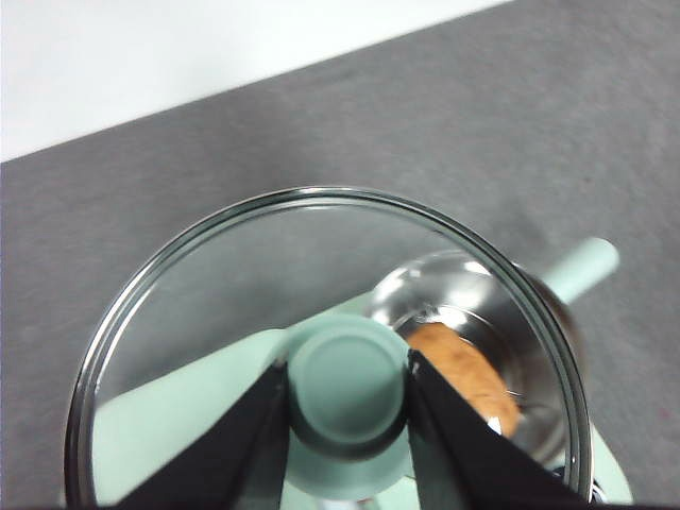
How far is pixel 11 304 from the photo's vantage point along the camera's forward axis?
45.4 centimetres

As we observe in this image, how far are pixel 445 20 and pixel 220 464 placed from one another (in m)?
0.687

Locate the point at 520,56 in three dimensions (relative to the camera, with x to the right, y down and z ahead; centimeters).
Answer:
(22.3, -25.8, 63.0)

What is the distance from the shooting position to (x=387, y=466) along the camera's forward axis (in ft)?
0.384

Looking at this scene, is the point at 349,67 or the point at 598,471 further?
the point at 349,67

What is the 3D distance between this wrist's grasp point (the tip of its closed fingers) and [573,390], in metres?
0.079

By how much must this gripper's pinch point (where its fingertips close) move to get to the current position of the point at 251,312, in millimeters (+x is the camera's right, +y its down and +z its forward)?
(-80, 17, 270)

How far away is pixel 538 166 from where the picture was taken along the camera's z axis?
0.560 metres

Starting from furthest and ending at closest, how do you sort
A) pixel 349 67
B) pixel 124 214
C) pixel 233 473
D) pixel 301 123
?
pixel 349 67 > pixel 301 123 > pixel 124 214 > pixel 233 473

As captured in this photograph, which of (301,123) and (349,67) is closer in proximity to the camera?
(301,123)

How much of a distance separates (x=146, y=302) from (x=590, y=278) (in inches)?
13.20

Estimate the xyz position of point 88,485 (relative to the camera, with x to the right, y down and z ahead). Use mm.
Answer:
(-74, 65, 137)

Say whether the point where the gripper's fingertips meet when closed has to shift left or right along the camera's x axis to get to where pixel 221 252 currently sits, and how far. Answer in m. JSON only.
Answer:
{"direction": "left", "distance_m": 0.046}

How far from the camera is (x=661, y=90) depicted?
2.039 ft

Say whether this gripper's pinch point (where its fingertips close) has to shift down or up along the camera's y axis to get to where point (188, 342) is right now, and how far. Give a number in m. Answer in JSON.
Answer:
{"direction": "down", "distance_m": 0.050}

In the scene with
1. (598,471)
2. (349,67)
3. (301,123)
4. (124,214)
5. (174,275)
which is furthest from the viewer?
(349,67)

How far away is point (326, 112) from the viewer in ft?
1.879

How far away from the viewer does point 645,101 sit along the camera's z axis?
2.010ft

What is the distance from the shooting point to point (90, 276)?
47.0 centimetres

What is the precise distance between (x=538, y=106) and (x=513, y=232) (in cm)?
18.3

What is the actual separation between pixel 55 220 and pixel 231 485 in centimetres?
50.6

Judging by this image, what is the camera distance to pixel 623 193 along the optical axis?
55.2cm

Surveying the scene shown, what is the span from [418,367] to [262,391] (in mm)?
36

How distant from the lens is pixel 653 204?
0.549 m

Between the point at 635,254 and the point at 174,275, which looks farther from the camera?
the point at 635,254

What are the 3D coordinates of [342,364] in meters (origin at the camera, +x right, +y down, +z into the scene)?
(-0.001, 0.025, 0.111)

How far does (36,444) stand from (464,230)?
0.419 metres
